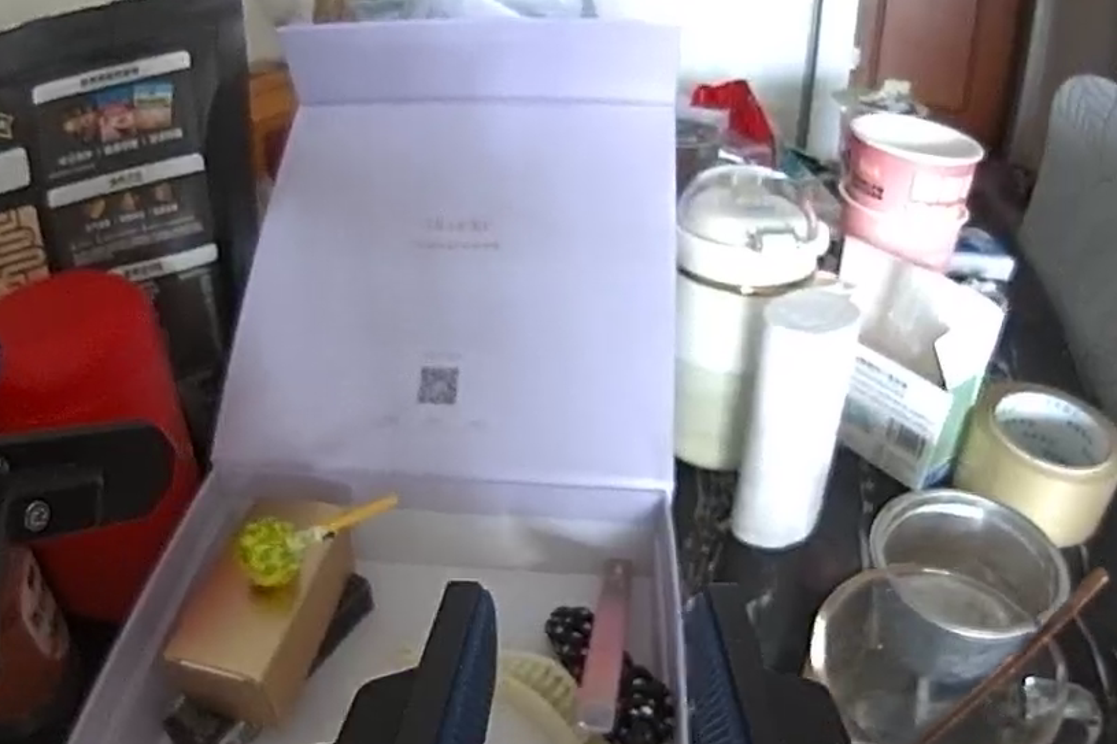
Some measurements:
Prompt: Taking error as where the robot ended minus where it should be, in image x increasing rightward: if it should be at the white cylinder at 812,330 but ended at the tape roll, is the error negative or positive?
Response: positive

Prompt: If the image were rotated 180 degrees, which side of the tape roll would the white cylinder at 812,330 be on, left or right?
Response: right

Prompt: Sweeping a ruler's edge top-to-bottom across the picture, which object does it meet first, the tape roll or the white cylinder at 812,330?
Response: the white cylinder

